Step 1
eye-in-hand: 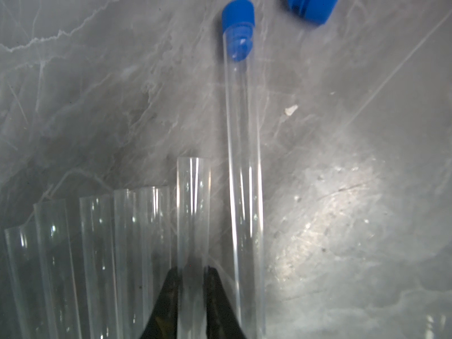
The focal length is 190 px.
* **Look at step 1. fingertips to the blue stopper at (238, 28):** 1.9cm to the right, then 10.4cm up, then 5.0cm forward
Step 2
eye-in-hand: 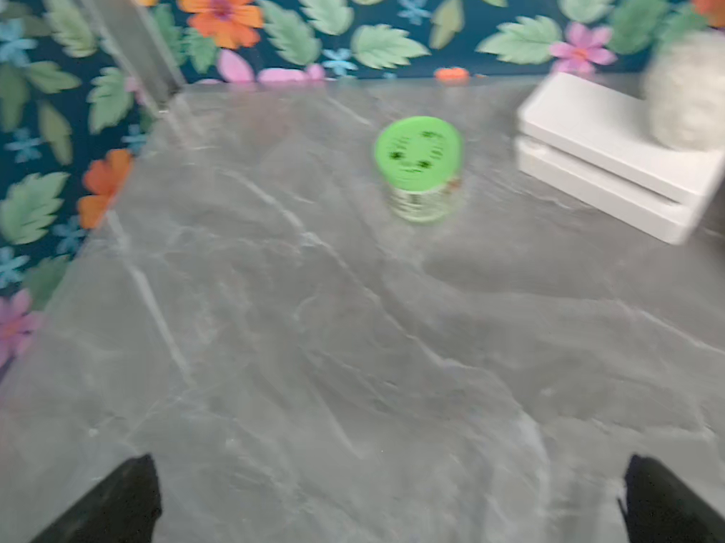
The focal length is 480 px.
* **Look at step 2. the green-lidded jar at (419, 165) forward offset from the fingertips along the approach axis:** 27.9cm
